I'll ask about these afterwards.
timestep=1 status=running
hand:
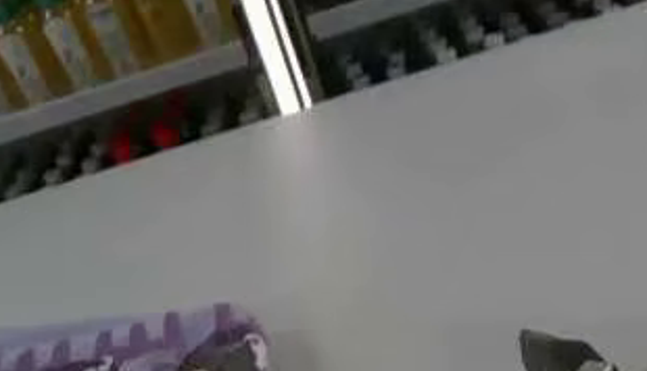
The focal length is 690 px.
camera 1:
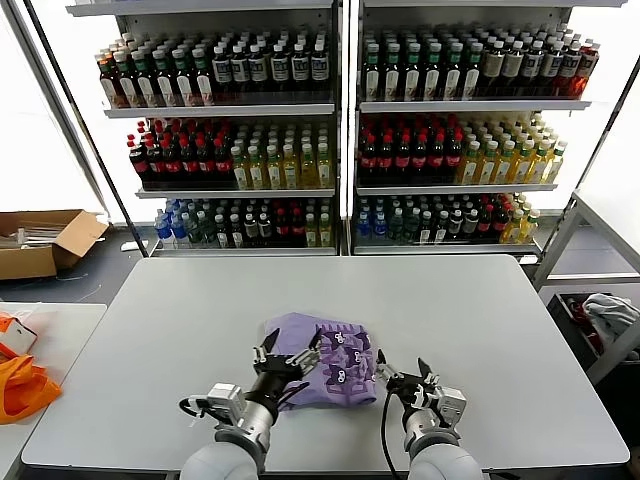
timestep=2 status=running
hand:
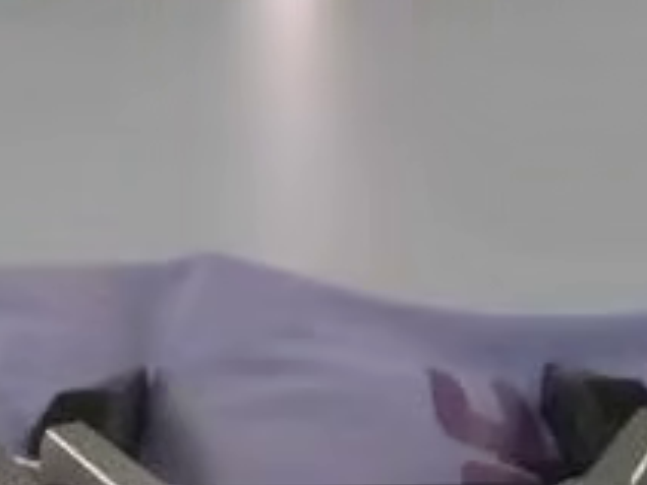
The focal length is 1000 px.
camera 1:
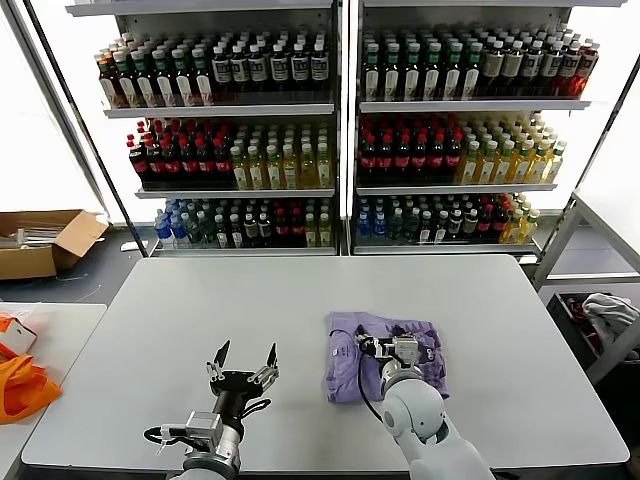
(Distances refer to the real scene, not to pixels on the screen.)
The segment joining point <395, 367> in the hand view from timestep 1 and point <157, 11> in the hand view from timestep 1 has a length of 90 cm.
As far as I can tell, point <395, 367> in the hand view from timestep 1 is 29 cm from the camera.
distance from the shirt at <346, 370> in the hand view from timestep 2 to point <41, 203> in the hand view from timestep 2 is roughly 12 cm
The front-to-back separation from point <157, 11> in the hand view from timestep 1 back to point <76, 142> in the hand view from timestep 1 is 27 cm.
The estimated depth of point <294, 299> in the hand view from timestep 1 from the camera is 35 cm.
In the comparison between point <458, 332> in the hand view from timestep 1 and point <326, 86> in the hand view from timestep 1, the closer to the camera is point <458, 332> in the hand view from timestep 1.
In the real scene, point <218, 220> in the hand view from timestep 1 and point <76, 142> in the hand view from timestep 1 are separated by 98 cm, point to point.
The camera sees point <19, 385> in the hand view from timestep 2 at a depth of 25 cm.
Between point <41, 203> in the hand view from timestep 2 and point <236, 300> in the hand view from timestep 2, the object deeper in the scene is point <41, 203> in the hand view from timestep 2.
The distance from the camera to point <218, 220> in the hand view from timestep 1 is 45 cm.
